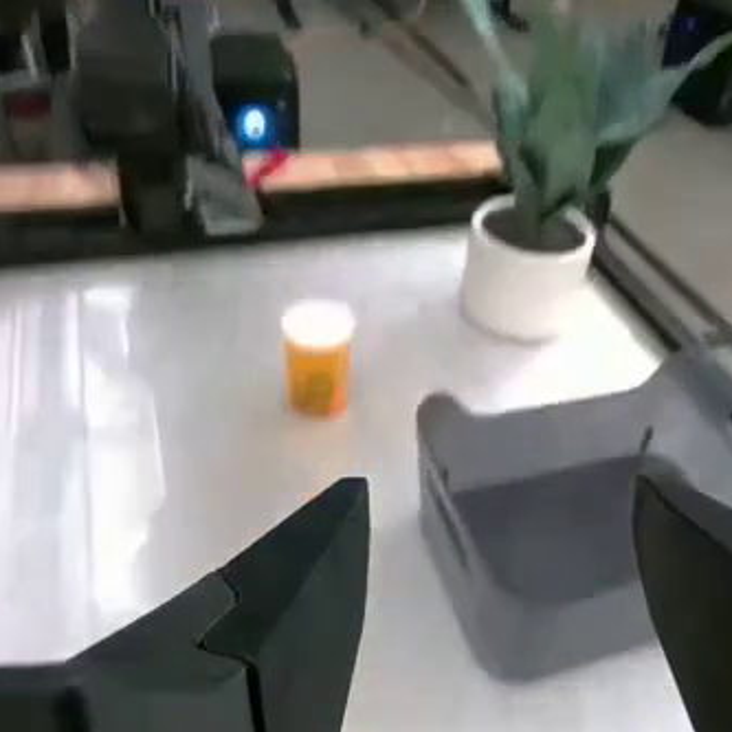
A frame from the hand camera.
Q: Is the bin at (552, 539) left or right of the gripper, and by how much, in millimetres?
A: right by 47 millimeters
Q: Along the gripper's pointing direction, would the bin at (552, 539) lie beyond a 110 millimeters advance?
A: yes
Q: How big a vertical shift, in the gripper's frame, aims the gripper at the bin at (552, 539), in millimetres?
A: down by 170 millimeters
